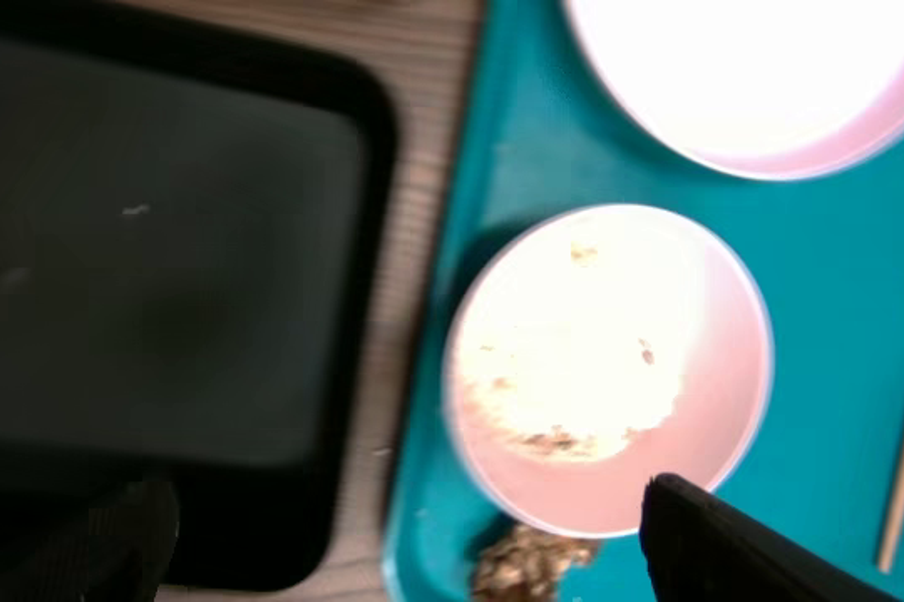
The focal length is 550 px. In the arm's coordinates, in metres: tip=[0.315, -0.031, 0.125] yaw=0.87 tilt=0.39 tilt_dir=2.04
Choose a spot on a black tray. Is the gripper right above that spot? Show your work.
Black tray: at (136, 158)
Spot straight below the gripper: (359, 354)
Offset right in the picture ≈ -0.084 m
Offset up in the picture ≈ 0.076 m
Picture right, in the arm's axes = (cos(yaw), sin(yaw)) = (cos(0.87), sin(0.87)) = (0.645, 0.764)
Picture up, in the arm's axes = (-sin(yaw), cos(yaw)) = (-0.764, 0.645)
Move = offset right × picture right + offset up × picture up = -0.084 × (0.645, 0.764) + 0.076 × (-0.764, 0.645) = (-0.112, -0.015) m
Target = tip + move = (0.315, -0.031) + (-0.112, -0.015) = (0.203, -0.046) m
Length of the move = √((-0.112)² + (-0.015)²) = 0.113 m
Lined up (within 0.02 m)? 0.113 ≥ 0.02, so no
